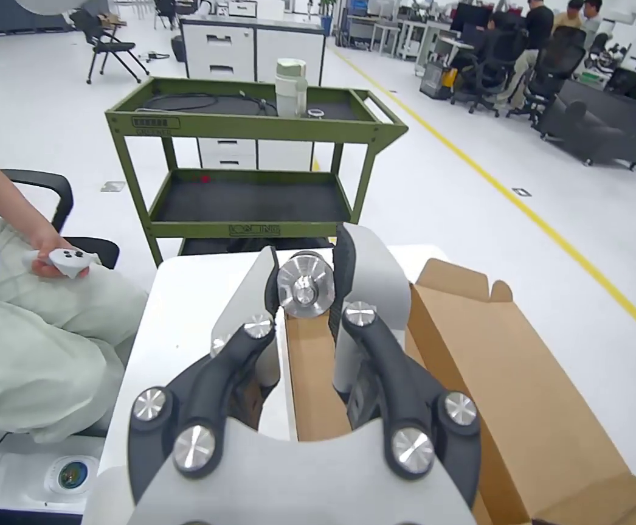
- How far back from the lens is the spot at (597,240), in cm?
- It's about 173.6cm away.
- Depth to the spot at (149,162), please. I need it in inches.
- Roughly 76.5in from the viewpoint.
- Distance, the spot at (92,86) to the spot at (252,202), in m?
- Approximately 3.230m.
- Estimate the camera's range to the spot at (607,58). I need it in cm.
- The camera is 258.5cm from the spot at (607,58).
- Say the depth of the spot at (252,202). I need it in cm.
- It's roughly 104.0cm from the lens.
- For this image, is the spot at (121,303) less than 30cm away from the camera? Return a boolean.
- false
